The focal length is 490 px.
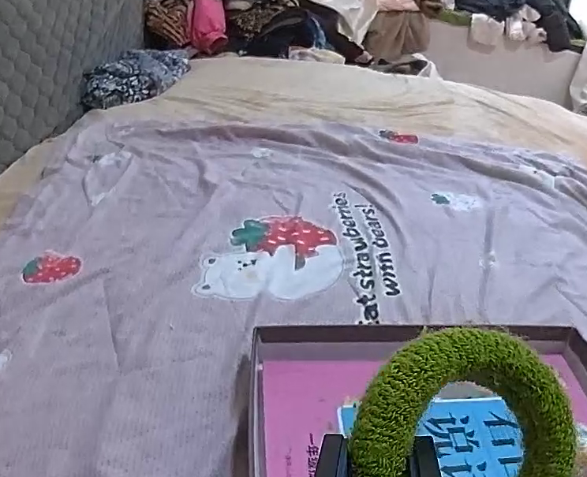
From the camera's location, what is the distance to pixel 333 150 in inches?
31.27

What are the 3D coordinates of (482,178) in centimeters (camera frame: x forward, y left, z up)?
(74.1, -29.8, 10.4)

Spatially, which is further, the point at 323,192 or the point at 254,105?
the point at 254,105

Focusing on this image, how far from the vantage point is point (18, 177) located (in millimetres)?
706

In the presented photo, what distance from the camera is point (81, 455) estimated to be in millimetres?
297

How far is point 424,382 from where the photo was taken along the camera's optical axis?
0.367 feet

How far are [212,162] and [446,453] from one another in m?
0.532

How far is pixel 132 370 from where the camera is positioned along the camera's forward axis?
37.3cm

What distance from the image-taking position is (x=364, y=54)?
6.854ft

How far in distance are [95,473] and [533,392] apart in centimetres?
28.7

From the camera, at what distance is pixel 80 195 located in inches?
24.39

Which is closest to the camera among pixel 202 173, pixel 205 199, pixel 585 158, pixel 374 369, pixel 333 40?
pixel 374 369

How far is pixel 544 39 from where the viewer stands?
2.424 meters

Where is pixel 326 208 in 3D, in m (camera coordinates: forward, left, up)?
(0.617, -0.041, 0.038)

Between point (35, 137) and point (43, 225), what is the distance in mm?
457

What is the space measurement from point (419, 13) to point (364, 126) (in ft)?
5.951

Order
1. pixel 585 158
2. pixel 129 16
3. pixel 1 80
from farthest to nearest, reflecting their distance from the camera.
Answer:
1. pixel 129 16
2. pixel 585 158
3. pixel 1 80

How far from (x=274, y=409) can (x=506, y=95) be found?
1450 mm

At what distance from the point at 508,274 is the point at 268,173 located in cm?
35.7

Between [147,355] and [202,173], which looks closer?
[147,355]

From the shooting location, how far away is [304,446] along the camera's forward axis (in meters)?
0.321

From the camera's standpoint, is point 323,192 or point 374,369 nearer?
point 374,369

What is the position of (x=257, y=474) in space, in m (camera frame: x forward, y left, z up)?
(0.287, 0.027, -0.149)
